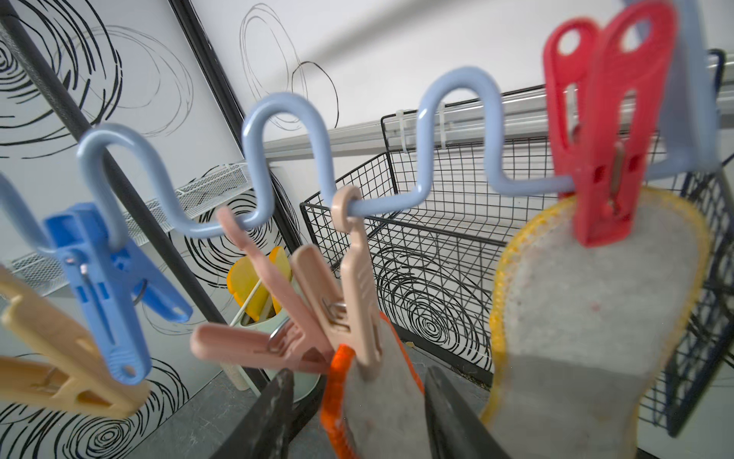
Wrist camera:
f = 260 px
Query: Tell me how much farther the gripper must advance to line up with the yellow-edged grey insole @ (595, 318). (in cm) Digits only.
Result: 0.9
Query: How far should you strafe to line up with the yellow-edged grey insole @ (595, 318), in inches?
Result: 3.4 to the right
